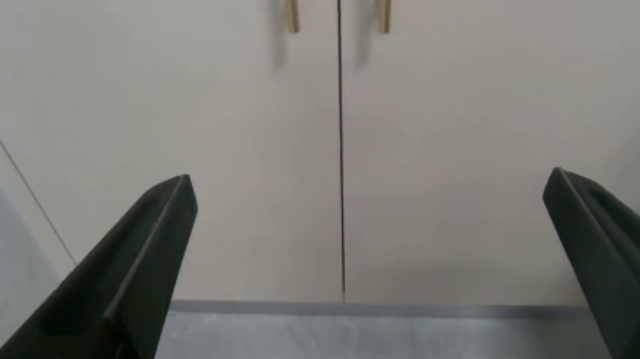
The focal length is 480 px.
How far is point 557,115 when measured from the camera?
493 millimetres

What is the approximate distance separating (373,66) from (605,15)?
215 millimetres

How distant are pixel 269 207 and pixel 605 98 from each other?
0.395m

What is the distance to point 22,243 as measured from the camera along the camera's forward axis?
0.649 meters

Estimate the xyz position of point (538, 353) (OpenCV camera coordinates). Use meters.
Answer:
(0.368, 0.293, 0.758)

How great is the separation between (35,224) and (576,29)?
69.3cm

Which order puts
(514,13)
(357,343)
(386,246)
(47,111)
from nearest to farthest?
(514,13), (47,111), (386,246), (357,343)

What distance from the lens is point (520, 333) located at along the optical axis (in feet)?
2.574

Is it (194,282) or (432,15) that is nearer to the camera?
(432,15)

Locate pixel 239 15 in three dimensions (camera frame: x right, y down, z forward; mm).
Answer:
(-73, -150, 444)

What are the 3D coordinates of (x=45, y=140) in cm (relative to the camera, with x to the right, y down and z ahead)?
(-31.6, -4.5, 55.6)

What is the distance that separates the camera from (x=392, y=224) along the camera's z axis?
1.989 feet

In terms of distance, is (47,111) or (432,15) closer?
(432,15)

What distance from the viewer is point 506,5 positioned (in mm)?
422

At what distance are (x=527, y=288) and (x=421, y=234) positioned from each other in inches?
8.07

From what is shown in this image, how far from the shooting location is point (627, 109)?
0.484m

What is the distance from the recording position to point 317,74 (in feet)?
1.567

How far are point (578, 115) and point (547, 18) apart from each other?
12.1 centimetres

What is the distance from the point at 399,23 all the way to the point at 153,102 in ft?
0.873

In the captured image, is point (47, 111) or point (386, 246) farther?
point (386, 246)

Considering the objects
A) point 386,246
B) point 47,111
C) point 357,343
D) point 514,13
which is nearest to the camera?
point 514,13

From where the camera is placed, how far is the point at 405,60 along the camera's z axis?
18.19 inches

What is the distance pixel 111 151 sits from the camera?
0.559 metres
